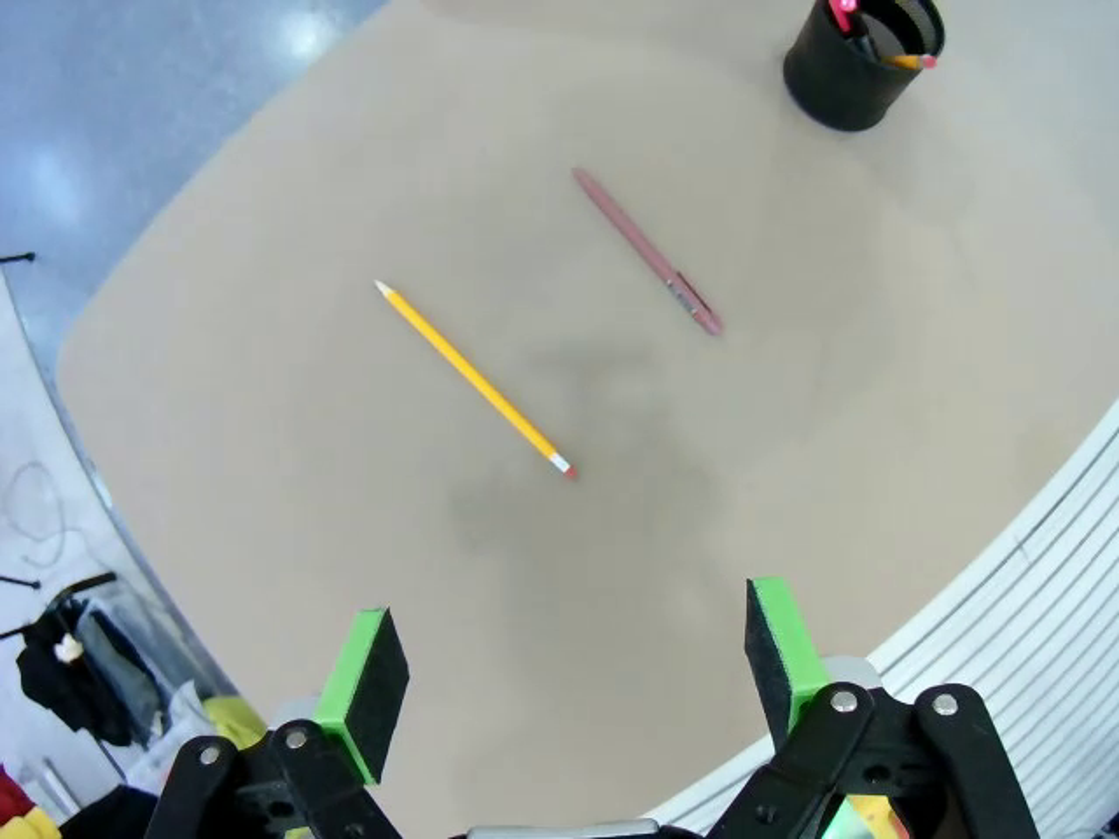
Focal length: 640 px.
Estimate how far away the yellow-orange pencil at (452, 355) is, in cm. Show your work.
Real size ≈ 18.4 cm
Endpoints: (379, 282), (573, 476)
Apparent size = sqrt((573 - 379)^2 + (476 - 282)^2) = 274 px
Depth = focal length * real size / apparent size = 640 * 18.4 / 274 = 43.0 cm
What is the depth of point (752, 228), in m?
0.39
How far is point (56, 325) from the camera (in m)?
1.48
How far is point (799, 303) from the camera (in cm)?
39.1
